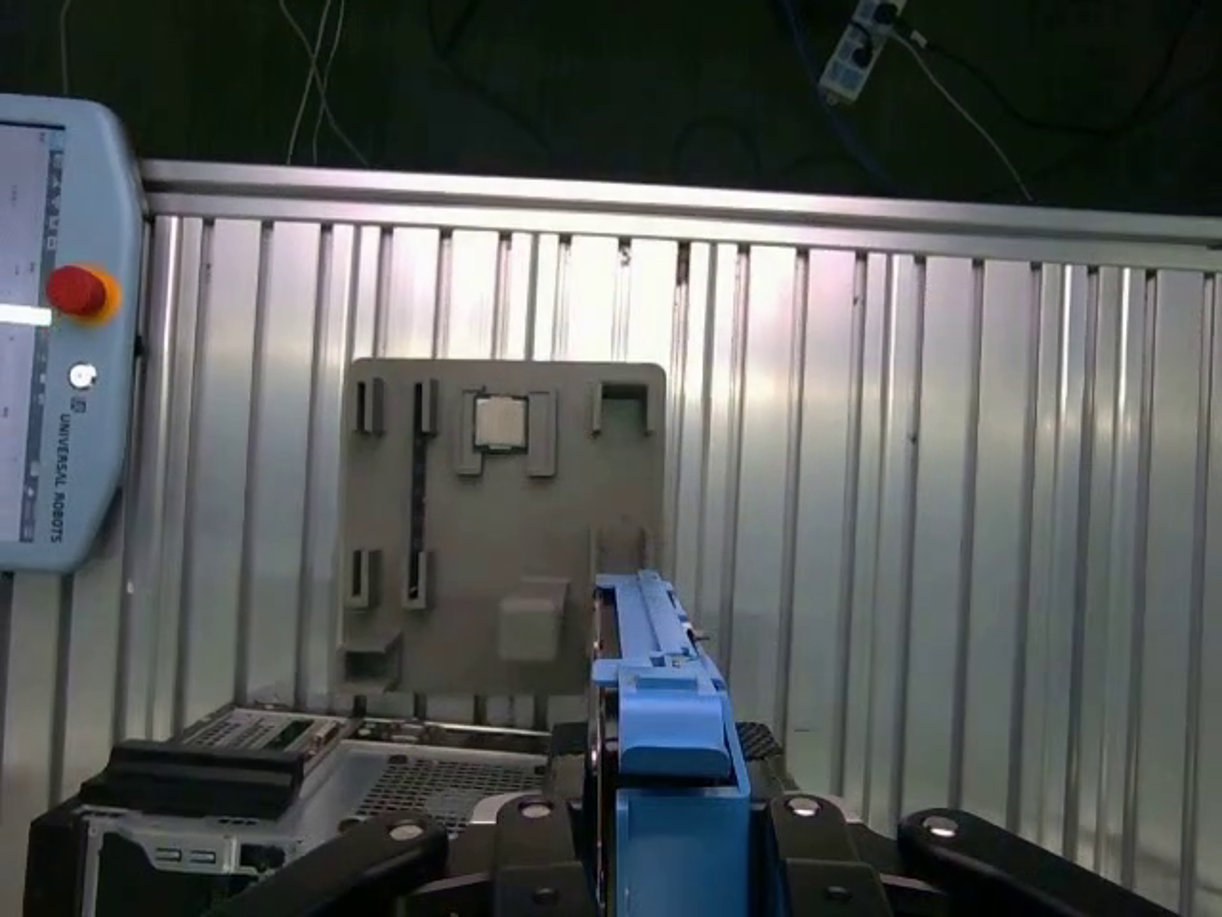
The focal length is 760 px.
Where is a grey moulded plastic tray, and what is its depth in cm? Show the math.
Location: (503, 482)
Edges: (499, 692), (505, 362)
Size in the image = √((505 - 499)² + (692 - 362)²) = 330 px
True size ≈ 21.5 cm
Depth = focal length · true size / size in the image = 760 · 21.5 / 330 = 49.5 cm
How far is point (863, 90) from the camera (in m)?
1.355
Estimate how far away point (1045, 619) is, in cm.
50.8
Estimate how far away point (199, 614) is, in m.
0.501
